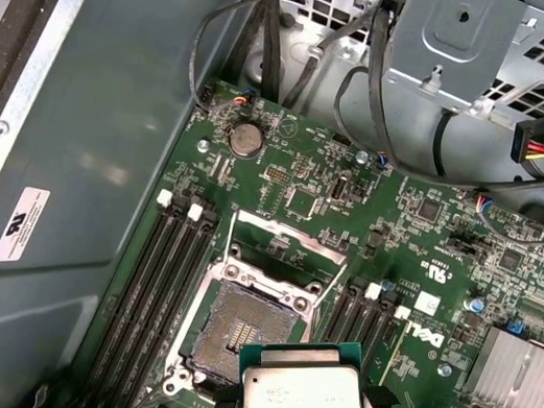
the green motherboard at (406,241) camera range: 26 cm
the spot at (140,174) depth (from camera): 24 cm
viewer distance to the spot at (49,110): 14 cm
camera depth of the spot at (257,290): 25 cm
